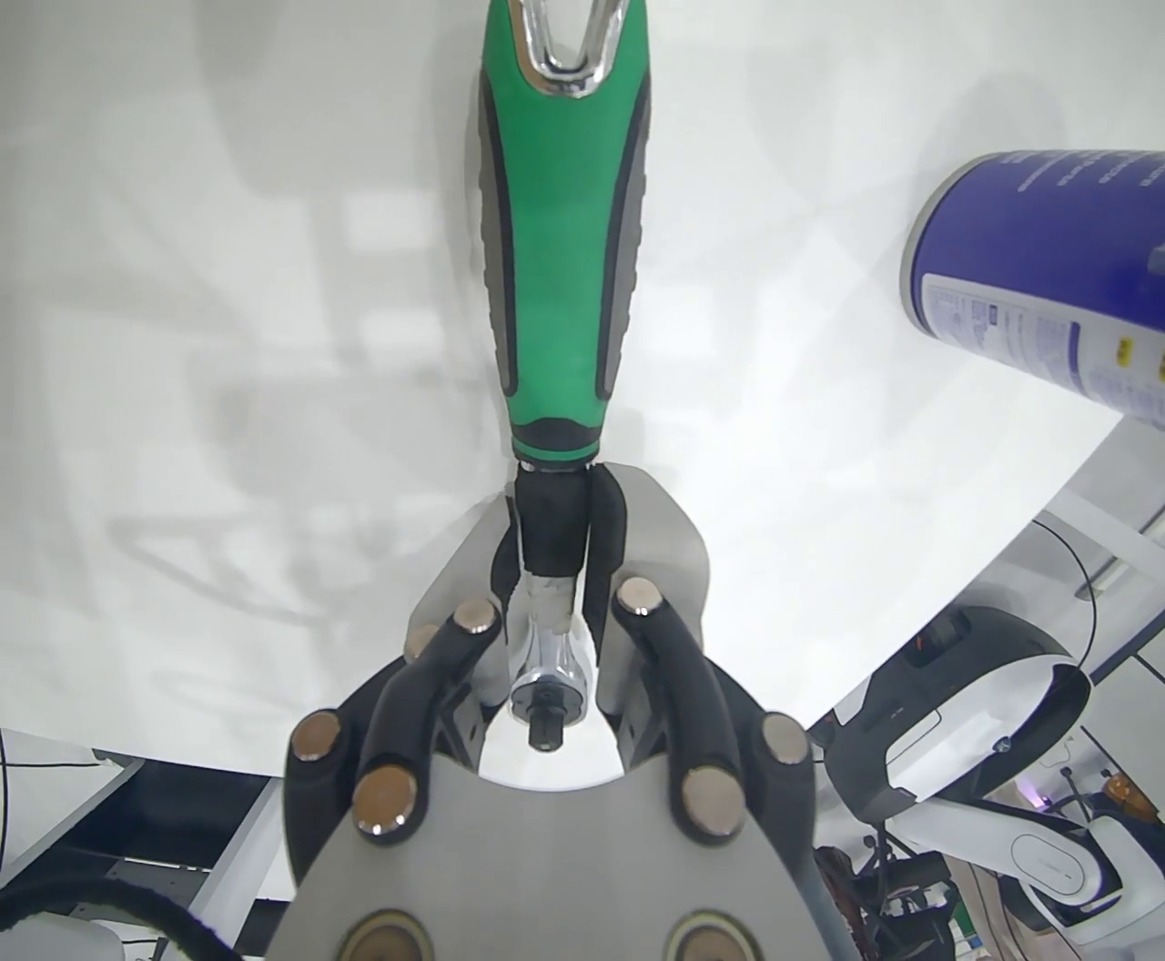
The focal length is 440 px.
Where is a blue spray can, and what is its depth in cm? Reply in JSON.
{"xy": [1021, 231], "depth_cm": 7.7}
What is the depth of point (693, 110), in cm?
8.5
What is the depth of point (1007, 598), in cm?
117.6
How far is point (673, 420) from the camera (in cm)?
12.3
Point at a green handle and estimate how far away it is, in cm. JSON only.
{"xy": [560, 148], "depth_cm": 5.9}
